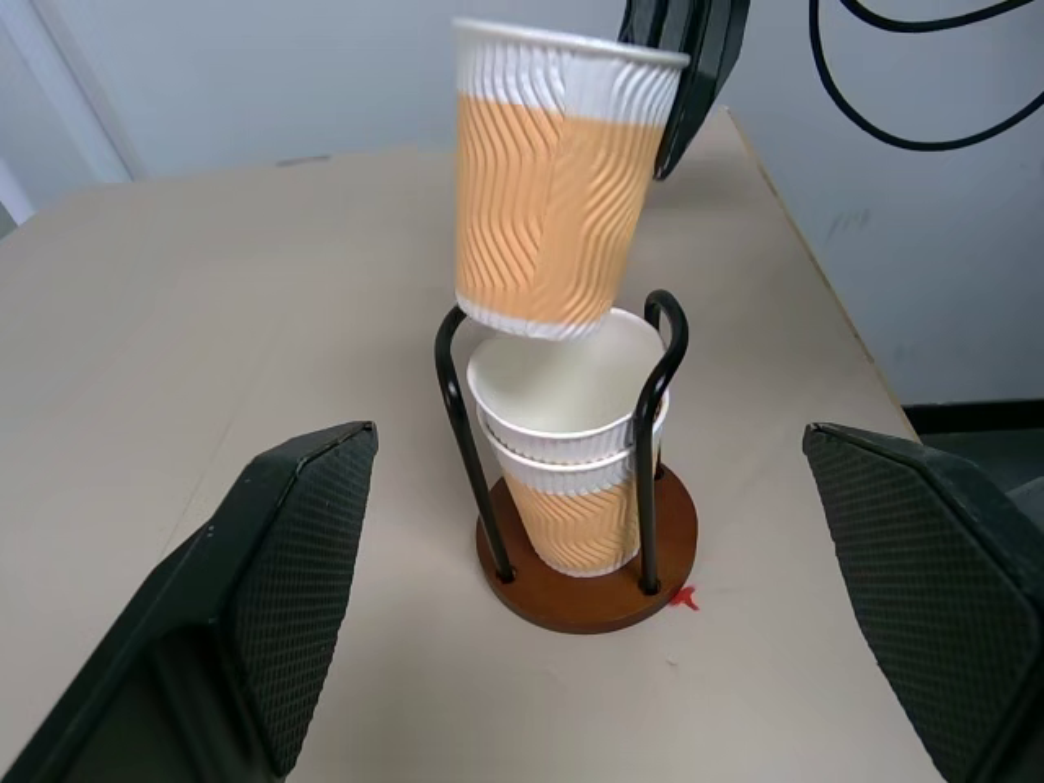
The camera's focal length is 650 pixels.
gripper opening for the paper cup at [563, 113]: 6 cm
